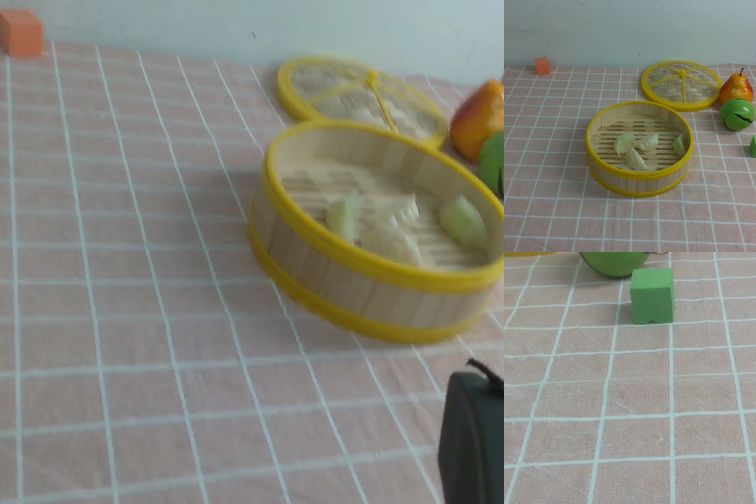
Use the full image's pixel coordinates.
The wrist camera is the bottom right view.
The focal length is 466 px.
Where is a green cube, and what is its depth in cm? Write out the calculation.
Location: (651, 295)
Edge pixels: (650, 268), (653, 323)
Span in pixels = sqrt((653 - 650)^2 + (323 - 268)^2) = 55 px
True span ≈ 4.6 cm
Depth = focal length * true span / span in pixels = 466 * 4.6 / 55 = 39.0 cm
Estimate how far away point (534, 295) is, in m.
0.451
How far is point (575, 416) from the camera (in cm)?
32.7
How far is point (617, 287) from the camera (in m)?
0.456
